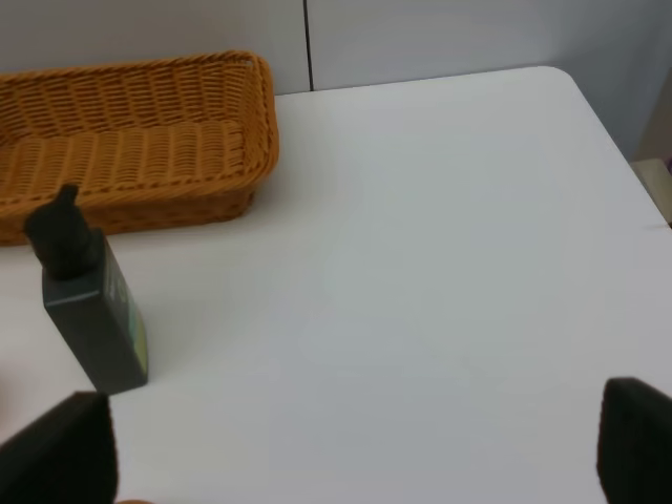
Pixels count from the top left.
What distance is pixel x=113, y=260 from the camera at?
404 millimetres
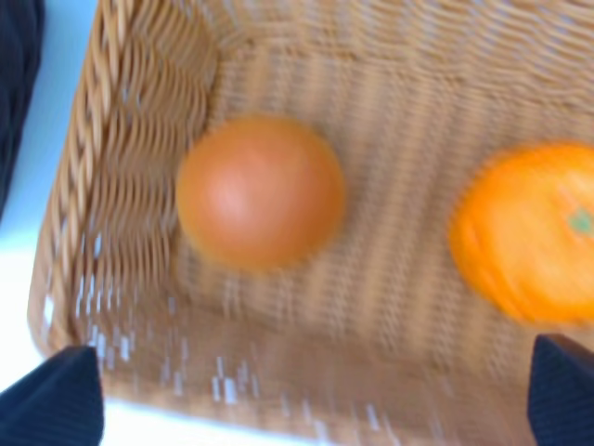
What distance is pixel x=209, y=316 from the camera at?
263 millimetres
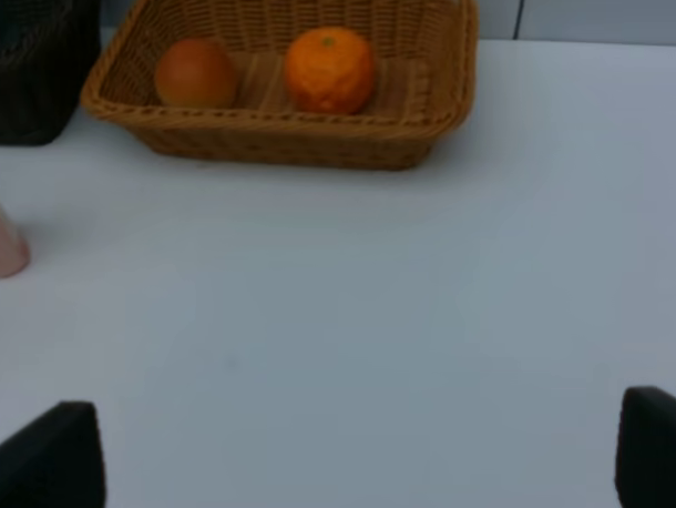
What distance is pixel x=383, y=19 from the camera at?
614 millimetres
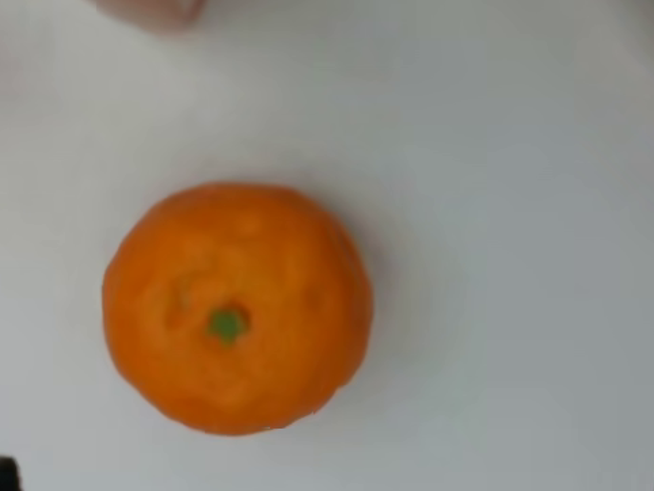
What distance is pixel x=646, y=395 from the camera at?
293 millimetres
